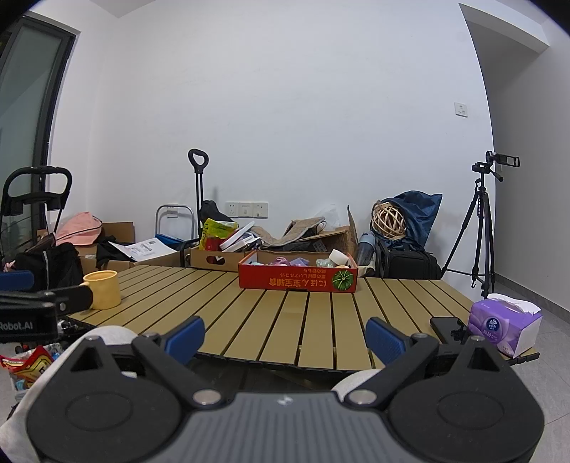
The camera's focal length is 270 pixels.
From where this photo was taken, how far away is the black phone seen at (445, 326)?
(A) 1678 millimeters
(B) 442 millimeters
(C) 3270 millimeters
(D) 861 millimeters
B

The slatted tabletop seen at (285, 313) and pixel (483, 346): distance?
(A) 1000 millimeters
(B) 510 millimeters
B

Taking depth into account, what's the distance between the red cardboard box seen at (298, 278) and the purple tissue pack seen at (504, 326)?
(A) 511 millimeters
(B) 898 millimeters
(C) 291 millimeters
A

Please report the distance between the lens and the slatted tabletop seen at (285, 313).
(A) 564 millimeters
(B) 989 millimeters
A

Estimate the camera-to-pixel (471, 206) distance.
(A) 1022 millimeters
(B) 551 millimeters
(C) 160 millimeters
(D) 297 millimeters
A

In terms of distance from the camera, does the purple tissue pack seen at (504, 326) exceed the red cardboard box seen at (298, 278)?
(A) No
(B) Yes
A

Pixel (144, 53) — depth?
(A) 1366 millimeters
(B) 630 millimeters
A

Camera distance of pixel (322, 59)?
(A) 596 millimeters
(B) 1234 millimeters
B

